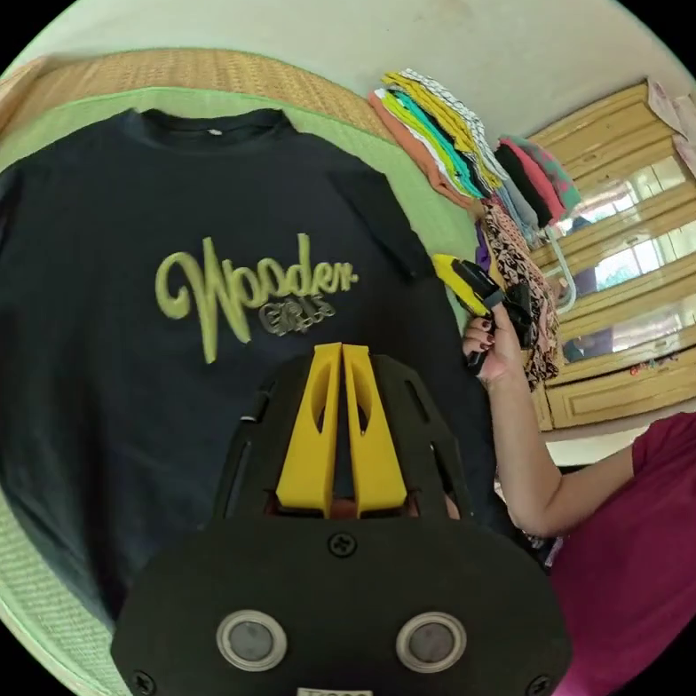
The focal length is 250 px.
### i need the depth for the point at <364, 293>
0.336 meters.

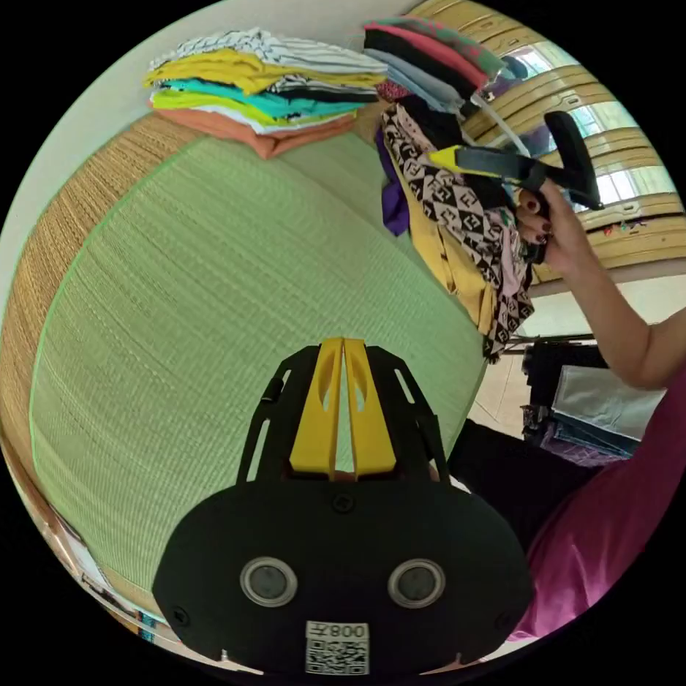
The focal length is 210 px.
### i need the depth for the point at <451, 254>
0.262 meters.

